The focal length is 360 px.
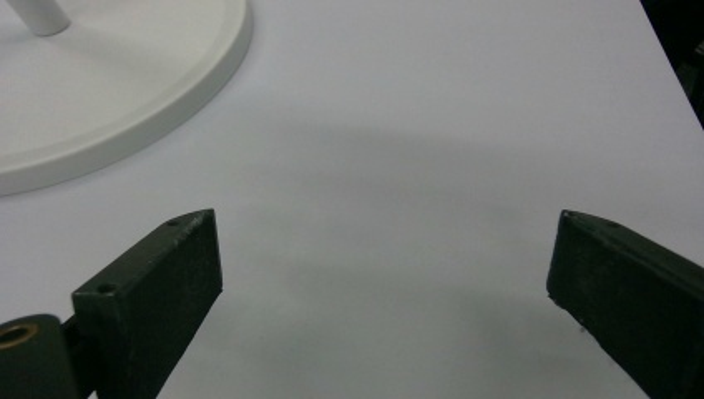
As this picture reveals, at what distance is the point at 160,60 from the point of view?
0.167 metres

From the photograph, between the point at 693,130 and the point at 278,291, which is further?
the point at 693,130

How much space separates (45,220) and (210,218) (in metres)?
0.093

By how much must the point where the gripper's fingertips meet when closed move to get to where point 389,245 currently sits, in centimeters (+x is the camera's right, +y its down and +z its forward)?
(0.4, 0.9, 1.1)

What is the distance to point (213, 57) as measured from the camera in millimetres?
167

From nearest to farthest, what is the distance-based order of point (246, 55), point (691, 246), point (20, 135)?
point (691, 246), point (20, 135), point (246, 55)

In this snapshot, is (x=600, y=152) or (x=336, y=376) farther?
(x=600, y=152)

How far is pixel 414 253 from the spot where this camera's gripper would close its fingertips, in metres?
0.019

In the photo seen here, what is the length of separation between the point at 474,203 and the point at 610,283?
0.065 meters

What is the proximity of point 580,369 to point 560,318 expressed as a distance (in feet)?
0.047

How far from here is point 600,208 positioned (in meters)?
0.131

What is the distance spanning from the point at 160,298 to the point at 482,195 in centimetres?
11.0

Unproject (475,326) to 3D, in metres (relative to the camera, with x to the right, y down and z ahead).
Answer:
(0.037, 0.038, 0.108)

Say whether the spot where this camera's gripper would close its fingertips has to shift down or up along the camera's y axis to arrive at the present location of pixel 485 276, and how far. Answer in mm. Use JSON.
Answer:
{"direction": "down", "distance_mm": 19}

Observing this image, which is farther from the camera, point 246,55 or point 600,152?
point 246,55

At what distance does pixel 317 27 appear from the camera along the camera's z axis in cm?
19.7

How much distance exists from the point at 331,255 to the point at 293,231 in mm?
16

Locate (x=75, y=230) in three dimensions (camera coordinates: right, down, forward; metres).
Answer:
(-0.098, 0.011, 0.128)

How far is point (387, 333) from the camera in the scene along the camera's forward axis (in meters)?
0.107

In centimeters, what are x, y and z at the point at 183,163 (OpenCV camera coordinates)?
(-6.7, -1.4, 14.4)

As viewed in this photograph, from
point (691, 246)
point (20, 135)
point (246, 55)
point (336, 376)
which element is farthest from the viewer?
point (246, 55)

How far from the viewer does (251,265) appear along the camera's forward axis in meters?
0.120

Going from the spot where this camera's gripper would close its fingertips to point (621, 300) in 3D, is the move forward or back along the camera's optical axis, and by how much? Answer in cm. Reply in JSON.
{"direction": "back", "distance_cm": 4.4}

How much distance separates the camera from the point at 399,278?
117mm

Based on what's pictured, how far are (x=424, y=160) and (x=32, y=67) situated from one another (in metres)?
0.186

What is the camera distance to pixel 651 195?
0.134 meters

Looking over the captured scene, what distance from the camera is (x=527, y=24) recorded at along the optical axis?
19.8 cm
